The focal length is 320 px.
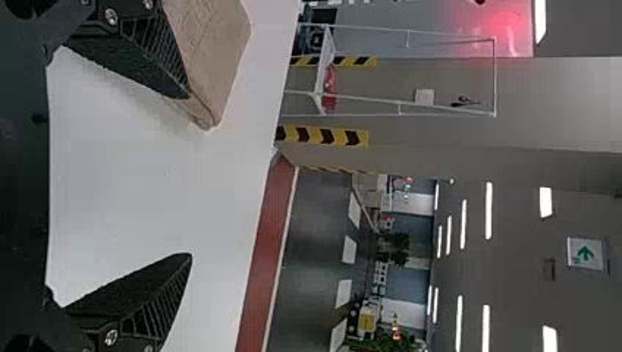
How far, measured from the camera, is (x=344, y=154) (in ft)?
8.604

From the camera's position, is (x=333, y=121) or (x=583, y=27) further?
(x=583, y=27)

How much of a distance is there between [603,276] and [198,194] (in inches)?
134.98

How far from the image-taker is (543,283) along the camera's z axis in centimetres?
361.6

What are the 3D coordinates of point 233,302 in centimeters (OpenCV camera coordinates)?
(-14.2, 22.3, 55.2)

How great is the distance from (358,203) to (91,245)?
7614mm

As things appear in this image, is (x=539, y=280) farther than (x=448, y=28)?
Yes

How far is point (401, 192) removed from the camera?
40.873 ft

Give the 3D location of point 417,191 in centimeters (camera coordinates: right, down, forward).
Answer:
(392.8, 64.6, 1230.8)

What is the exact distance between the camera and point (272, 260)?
2.872m

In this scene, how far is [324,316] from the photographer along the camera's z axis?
5305 mm

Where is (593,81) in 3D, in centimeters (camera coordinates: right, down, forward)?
(179.2, -60.2, 203.8)

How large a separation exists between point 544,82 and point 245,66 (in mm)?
2319

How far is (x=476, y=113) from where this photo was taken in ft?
6.412

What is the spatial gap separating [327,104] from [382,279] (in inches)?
479.18

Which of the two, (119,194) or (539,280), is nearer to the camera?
(119,194)

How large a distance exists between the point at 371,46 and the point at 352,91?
42.0 centimetres

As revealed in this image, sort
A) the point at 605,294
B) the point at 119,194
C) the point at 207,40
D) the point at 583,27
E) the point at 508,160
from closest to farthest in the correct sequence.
1. the point at 119,194
2. the point at 207,40
3. the point at 508,160
4. the point at 605,294
5. the point at 583,27

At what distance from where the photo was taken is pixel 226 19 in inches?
16.37

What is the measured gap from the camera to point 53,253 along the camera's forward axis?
25.3 cm

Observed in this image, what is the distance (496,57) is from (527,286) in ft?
10.682

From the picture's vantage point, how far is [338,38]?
2.580 metres

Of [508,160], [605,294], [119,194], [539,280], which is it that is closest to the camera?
[119,194]
